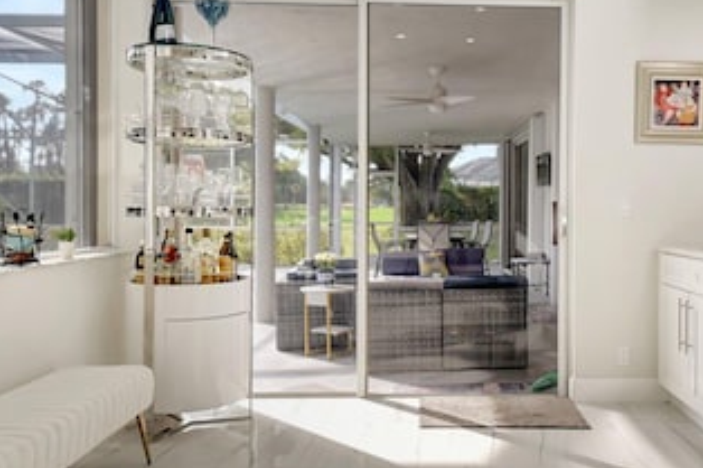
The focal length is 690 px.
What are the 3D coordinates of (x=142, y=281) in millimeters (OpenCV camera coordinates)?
(-1013, 224, 3612)

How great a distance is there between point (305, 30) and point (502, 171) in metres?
1.57

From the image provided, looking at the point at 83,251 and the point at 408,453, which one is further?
the point at 83,251

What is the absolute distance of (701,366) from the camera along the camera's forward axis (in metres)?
3.25

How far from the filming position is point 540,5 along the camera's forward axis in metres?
3.98

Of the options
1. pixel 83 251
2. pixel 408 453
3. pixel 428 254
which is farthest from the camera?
pixel 428 254

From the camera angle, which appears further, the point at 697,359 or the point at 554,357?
the point at 554,357

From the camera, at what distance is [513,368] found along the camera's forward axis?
4.66 metres

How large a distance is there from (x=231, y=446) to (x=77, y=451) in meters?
1.05

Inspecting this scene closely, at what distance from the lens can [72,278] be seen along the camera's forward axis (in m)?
3.49

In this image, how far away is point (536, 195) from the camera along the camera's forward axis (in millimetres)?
4482

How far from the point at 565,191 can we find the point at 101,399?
8.79ft

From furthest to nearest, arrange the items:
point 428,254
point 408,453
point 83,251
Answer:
point 428,254, point 83,251, point 408,453

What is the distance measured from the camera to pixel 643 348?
389 cm

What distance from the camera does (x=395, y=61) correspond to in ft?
14.1

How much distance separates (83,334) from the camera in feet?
11.9

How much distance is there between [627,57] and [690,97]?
436 mm

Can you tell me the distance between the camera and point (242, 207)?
13.5 ft

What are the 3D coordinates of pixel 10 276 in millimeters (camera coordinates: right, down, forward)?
(-1323, 159, 2945)

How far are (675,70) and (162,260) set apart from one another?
302 centimetres

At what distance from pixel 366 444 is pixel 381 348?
3.94ft

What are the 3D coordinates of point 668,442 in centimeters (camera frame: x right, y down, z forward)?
(155, 101, 323)
